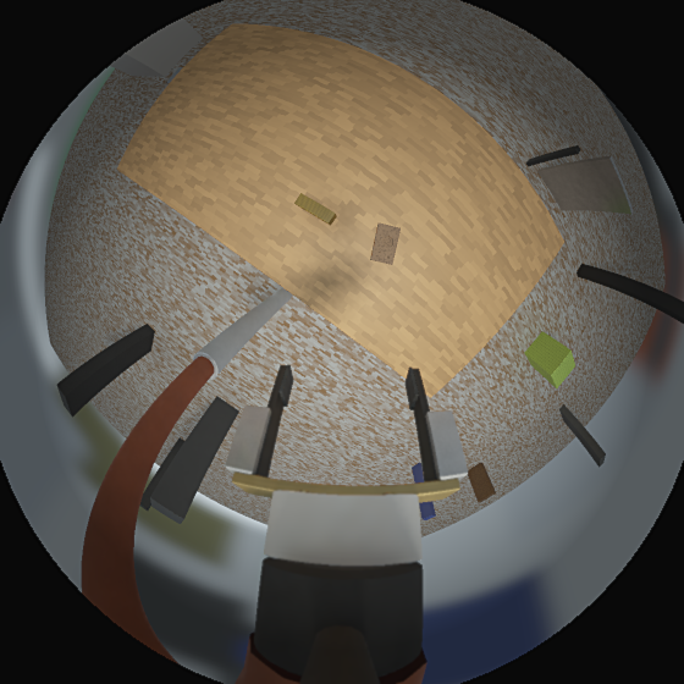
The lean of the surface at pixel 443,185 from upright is 90 deg.
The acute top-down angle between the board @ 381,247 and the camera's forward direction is 6 deg.
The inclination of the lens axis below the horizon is 66 deg.
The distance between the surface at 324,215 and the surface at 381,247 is 13.3 centimetres.
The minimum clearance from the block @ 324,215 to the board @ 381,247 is 8.5 centimetres.
